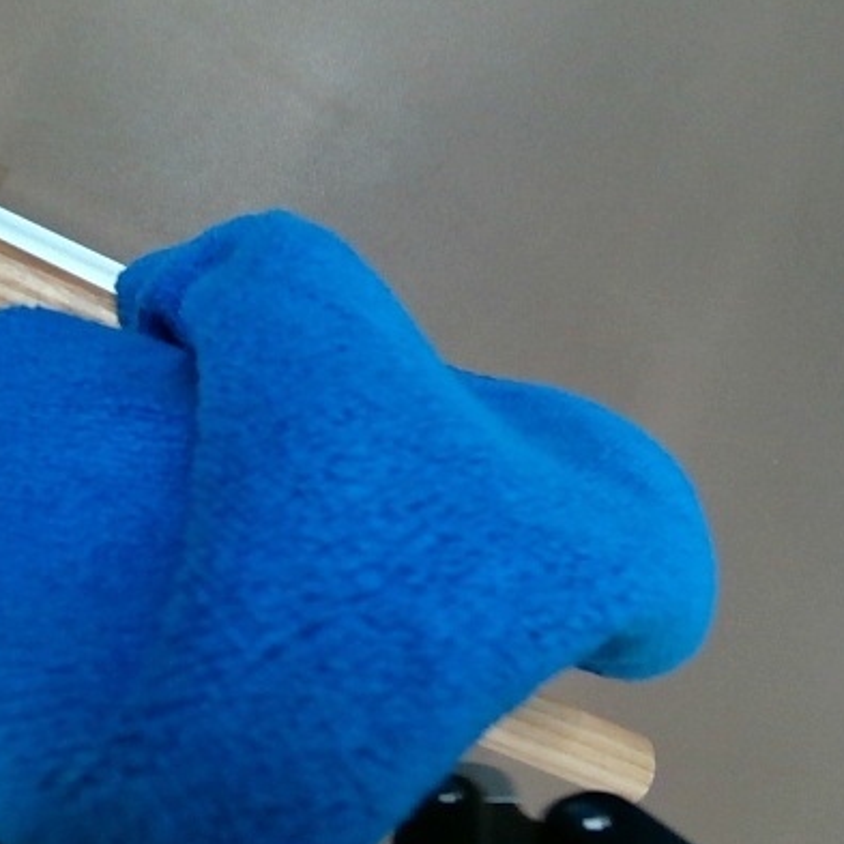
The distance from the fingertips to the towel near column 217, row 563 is 8.8 cm.
